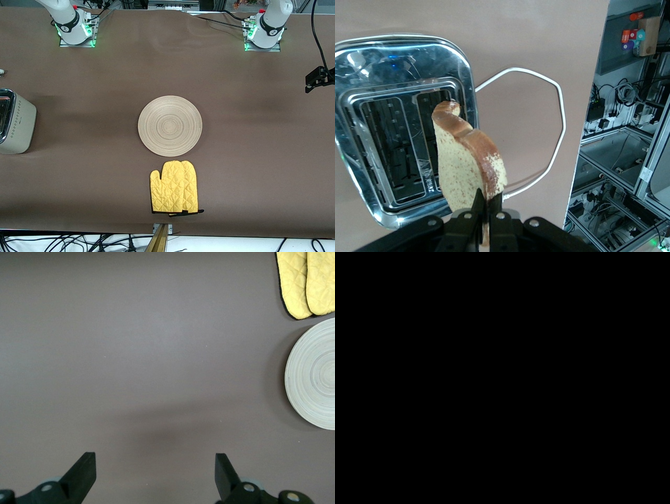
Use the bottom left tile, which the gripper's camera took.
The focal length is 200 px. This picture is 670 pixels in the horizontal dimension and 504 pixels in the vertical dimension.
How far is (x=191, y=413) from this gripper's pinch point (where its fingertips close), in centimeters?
41.3

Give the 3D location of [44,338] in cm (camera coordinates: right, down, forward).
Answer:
(-34.2, -11.5, 55.1)

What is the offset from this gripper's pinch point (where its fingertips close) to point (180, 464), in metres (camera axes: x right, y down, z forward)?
(0.043, 0.181, 0.420)

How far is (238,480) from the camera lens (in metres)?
0.12

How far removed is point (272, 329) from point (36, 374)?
26.14 inches

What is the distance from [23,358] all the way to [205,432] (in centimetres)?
54.7

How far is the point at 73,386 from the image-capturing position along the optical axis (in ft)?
1.85

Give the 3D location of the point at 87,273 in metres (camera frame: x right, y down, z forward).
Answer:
(-0.217, -0.284, 0.535)

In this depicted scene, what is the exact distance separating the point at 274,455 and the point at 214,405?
23.3 cm

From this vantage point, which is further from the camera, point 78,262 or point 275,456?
point 275,456

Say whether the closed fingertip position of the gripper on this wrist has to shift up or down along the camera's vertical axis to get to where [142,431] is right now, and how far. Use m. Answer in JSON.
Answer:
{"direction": "down", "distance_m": 0.081}

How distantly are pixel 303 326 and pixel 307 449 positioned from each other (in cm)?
35.0

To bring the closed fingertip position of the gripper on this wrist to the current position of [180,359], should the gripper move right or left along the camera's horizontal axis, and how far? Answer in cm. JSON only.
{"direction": "right", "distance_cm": 4.1}

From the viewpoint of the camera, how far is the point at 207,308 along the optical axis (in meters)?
0.55

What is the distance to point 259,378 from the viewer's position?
0.56 m

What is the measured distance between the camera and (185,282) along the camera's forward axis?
538 millimetres

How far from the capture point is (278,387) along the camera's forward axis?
0.57 m

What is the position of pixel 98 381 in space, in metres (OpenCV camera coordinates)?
(-0.195, 0.003, 0.561)

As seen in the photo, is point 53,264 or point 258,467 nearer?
point 53,264

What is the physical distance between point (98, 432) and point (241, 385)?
425mm

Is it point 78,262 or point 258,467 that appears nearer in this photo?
point 78,262

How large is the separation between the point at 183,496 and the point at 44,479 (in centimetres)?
41.1

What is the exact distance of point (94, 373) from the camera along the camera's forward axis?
1.836 feet

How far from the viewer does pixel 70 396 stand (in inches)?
22.27

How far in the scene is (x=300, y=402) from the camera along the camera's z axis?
0.56 meters
